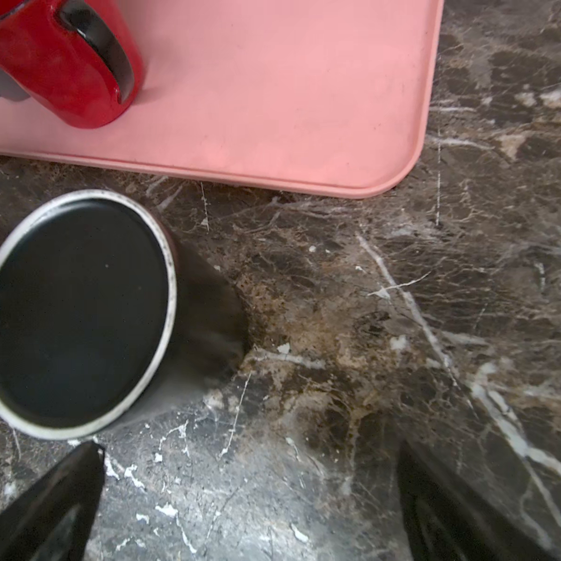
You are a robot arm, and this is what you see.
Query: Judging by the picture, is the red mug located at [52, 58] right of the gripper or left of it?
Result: left
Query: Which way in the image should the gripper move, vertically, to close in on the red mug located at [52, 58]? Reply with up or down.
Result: up
